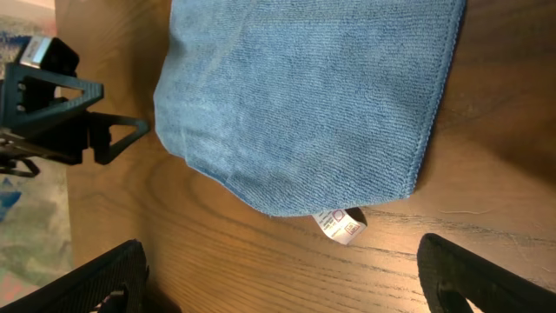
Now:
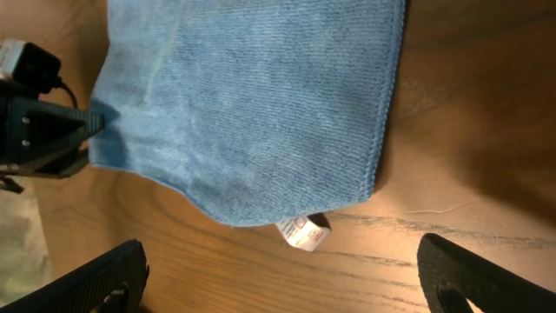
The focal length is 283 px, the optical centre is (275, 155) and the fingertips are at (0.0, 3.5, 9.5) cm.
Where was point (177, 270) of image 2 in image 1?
[204, 259]
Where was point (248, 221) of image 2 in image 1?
[289, 210]
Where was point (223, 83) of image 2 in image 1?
[276, 85]
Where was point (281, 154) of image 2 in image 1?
[327, 151]
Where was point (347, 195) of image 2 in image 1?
[389, 190]
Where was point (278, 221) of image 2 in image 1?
[317, 213]
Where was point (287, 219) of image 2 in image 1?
[325, 212]
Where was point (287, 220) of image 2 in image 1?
[326, 213]
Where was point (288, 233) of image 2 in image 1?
[326, 225]
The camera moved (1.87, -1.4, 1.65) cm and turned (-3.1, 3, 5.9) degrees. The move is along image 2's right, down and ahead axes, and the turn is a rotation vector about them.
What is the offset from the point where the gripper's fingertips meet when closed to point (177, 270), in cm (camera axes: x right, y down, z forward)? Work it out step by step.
In image 1: (204, 259)
Lens distortion: small
Corrected for the turn = (204, 259) rotated by (3.1, -3, -5.9) degrees = (200, 251)
Disparity in x = 200 - 177 = 23 px
Pixels from centre = 200 - 275 = -75 px
Depth = (focal length × move right - pixels from centre × move ahead) / disparity = (283 × 1.87 - (-75) × 1.65) / 23 = (529.21 - (-123.75)) / 23 = 652.96 / 23 = 28.4 cm
Right of the camera ≈ -9.9 cm
Down from the camera ≈ 11.7 cm
From the fingertips = (right, down, depth) - fingertips = (-9.9, 11.7, 28.4) - (0.0, 3.5, 9.5) = (-9.9, 8.2, 18.9) cm
Between the fingers? no
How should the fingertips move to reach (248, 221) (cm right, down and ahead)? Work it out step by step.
In image 1: (289, 210)
Lens distortion: small
Corrected for the turn = (289, 210) rotated by (3.1, -3, -5.9) degrees = (279, 193)
Disparity in x = 279 - 248 = 31 px
Pixels from centre = 279 - 275 = 4 px
Depth = (focal length × move right - pixels from centre × move ahead) / disparity = (283 × 1.87 - 4 × 1.65) / 31 = (529.21 - 6.6) / 31 = 522.61 / 31 = 16.9 cm
Right of the camera = (x - centre x) × depth / focal length = (248 - 275) × 16.9 / 283 = -1.6 cm
Down from the camera = (y - centre y) × depth / focal length = (221 - 155) × 16.9 / 283 = 3.9 cm
From the fingertips = (right, down, depth) - fingertips = (-1.6, 3.9, 16.9) - (0.0, 3.5, 9.5) = (-1.6, 0.4, 7.4) cm
Between the fingers? no
